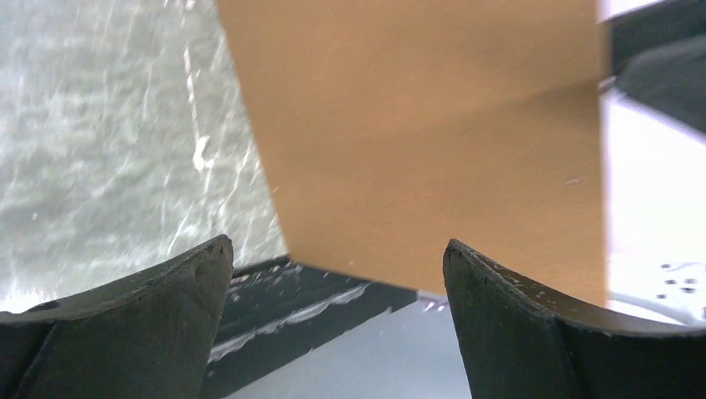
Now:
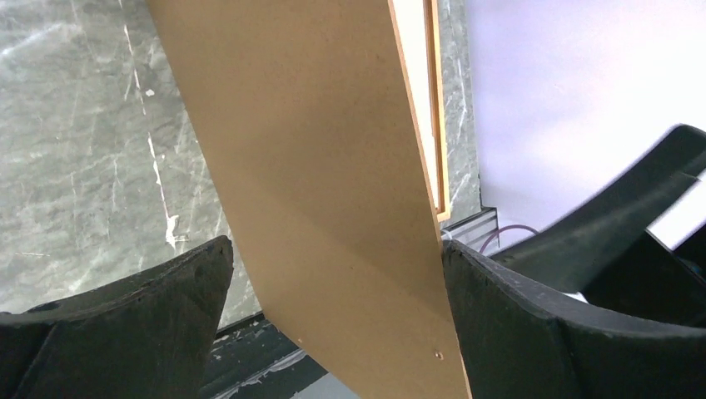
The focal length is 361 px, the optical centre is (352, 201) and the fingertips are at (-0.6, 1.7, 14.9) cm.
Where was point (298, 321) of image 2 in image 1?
[335, 254]
